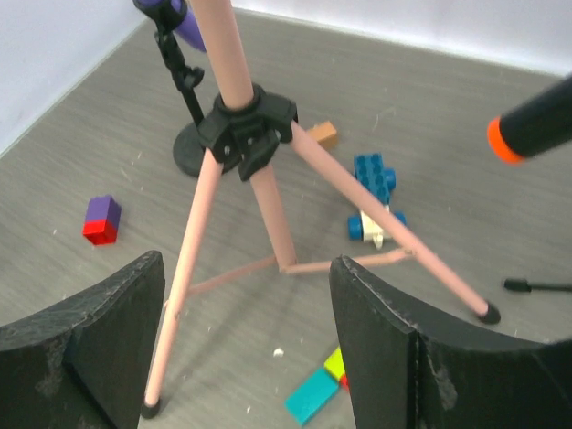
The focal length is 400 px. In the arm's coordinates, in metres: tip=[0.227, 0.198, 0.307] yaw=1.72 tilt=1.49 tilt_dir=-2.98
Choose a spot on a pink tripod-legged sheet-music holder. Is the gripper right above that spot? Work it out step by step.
Pink tripod-legged sheet-music holder: pixel (251, 118)
Going straight down, the gripper lands at: (307, 396)
Offset right in the image ≈ -0.002 m
Offset up in the image ≈ 0.106 m
Image right, in the arm's axes = (cos(yaw), sin(yaw)) = (cos(1.72), sin(1.72)) = (-0.149, 0.989)
Image up, in the arm's axes = (-sin(yaw), cos(yaw)) = (-0.989, -0.149)
Move = offset right × image right + offset up × image up = -0.002 × (-0.149, 0.989) + 0.106 × (-0.989, -0.149) = (-0.105, -0.018) m
Goal = tip + move = (0.227, 0.198) + (-0.105, -0.018) = (0.122, 0.180) m
Distance to move = √((-0.105)² + (-0.018)²) = 0.107 m
Lined up (within 0.02 m)? 0.107 ≥ 0.02, so no
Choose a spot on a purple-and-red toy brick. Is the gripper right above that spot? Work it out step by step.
Purple-and-red toy brick: pixel (103, 209)
Going straight down, the gripper lands at: (307, 396)
Offset right in the image ≈ -0.252 m
Offset up in the image ≈ 0.237 m
Image right, in the arm's axes = (cos(yaw), sin(yaw)) = (cos(1.72), sin(1.72)) = (-0.149, 0.989)
Image up, in the arm's axes = (-sin(yaw), cos(yaw)) = (-0.989, -0.149)
Move = offset right × image right + offset up × image up = -0.252 × (-0.149, 0.989) + 0.237 × (-0.989, -0.149) = (-0.197, -0.285) m
Goal = tip + move = (0.227, 0.198) + (-0.197, -0.285) = (0.030, -0.087) m
Distance to move = √((-0.197)² + (-0.285)²) = 0.346 m
Lined up (within 0.02 m)? 0.346 ≥ 0.02, so no
